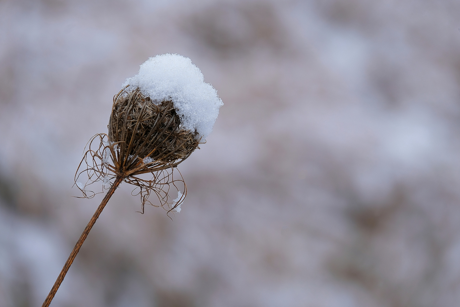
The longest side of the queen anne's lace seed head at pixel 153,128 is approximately 5.3 cm.
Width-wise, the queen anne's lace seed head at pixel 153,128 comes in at 2.9 cm.
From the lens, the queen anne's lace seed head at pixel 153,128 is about 9.5 cm away.
